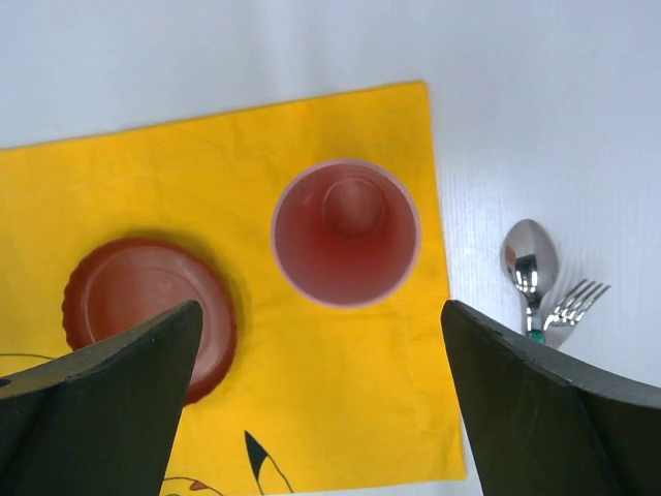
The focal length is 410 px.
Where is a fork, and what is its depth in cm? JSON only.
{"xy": [576, 302], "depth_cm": 35.9}
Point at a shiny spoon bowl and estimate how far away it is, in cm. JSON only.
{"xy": [529, 255], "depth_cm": 35.2}
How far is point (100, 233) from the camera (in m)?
0.39
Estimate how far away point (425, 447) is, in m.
0.40
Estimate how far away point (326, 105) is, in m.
0.34
